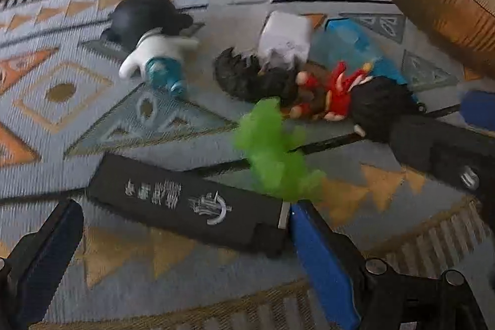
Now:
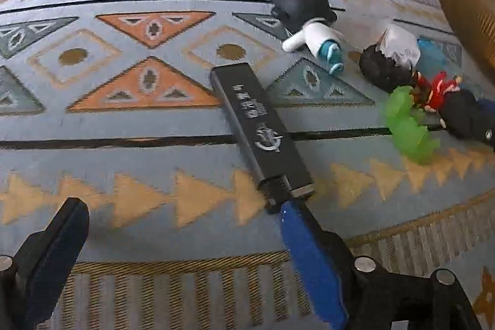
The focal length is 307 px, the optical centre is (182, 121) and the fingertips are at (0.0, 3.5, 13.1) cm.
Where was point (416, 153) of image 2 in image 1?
[281, 190]
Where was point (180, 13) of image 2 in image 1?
[27, 56]
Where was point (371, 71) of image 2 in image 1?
[227, 85]
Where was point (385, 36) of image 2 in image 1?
[263, 29]
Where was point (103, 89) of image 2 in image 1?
out of view
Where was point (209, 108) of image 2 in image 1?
[22, 164]
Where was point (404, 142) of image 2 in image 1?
[263, 178]
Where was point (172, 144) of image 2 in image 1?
out of view
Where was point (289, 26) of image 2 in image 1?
[127, 46]
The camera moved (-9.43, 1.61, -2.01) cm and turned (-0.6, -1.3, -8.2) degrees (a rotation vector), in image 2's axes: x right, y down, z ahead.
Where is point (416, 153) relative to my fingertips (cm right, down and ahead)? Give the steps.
In image 1: (281, 190)
Lens distortion: too large to triangulate
Depth ~ 13.7 cm
Right of the camera ~ 13.3 cm
Down from the camera ~ 1.8 cm
From the fingertips = (right, down, depth) - fingertips = (13.3, 1.8, 13.7) - (0.0, 3.5, 13.1) = (13.3, -1.7, 0.6) cm
Between the fingers? no
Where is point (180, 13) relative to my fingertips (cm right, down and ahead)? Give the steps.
In image 1: (27, 56)
Lens distortion: too large to triangulate
Depth ~ 21.2 cm
Right of the camera ~ -0.1 cm
Down from the camera ~ -7.8 cm
From the fingertips = (right, down, depth) - fingertips = (-0.1, -7.8, 21.2) - (0.0, 3.5, 13.1) = (-0.1, -11.3, 8.1) cm
Between the fingers? no
